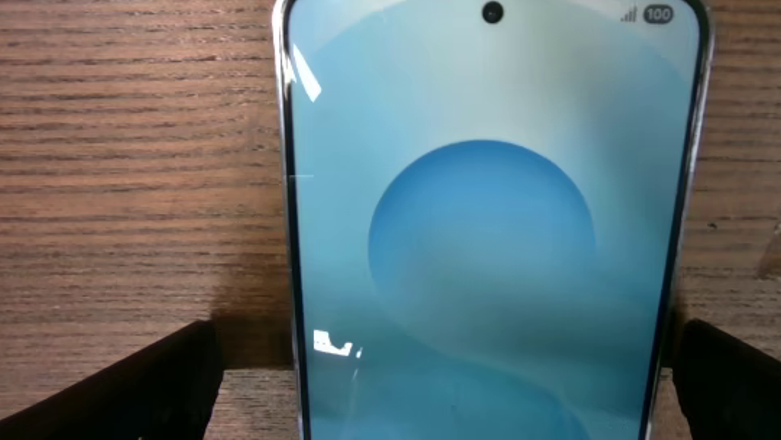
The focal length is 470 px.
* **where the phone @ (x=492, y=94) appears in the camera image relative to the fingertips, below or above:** above
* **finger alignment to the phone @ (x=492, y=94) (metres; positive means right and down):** (+0.008, -0.049)
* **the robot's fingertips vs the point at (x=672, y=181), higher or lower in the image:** lower
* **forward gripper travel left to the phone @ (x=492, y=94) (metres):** 0.010
